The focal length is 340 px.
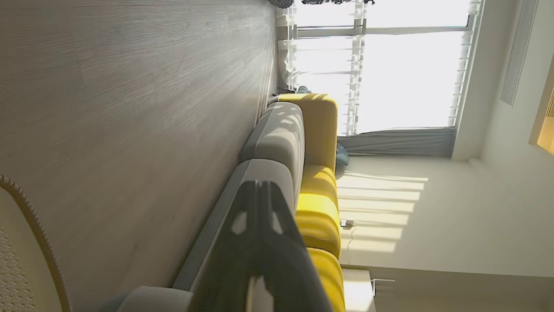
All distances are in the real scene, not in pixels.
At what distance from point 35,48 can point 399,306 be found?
2.678 metres

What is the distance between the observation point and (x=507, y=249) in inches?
107.52

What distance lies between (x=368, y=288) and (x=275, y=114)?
4.621ft

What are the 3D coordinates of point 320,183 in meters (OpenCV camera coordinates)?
(0.364, 0.233, 2.832)

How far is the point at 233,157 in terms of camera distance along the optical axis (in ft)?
6.458

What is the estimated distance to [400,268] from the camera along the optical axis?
2.451 meters

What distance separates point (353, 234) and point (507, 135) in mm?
2342

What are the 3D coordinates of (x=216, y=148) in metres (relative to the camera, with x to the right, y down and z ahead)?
(-0.301, -0.039, 1.636)

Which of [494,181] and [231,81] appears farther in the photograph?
[494,181]

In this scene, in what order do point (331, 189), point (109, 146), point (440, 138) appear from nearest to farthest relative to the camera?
point (109, 146) < point (331, 189) < point (440, 138)

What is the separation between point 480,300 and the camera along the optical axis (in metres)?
2.559

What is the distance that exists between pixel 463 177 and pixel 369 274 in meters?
2.074

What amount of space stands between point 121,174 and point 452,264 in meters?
2.522

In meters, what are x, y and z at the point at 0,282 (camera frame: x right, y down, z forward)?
(-0.364, 0.167, 0.417)

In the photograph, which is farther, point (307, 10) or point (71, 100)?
point (307, 10)

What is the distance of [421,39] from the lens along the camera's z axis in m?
3.758

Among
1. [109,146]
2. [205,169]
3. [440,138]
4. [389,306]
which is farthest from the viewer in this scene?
[440,138]

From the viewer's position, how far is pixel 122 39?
824mm

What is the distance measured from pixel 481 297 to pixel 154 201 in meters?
2.647

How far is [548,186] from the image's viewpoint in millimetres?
3098

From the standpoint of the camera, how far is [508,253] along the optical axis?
2687 millimetres

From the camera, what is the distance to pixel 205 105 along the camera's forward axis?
1.457 metres
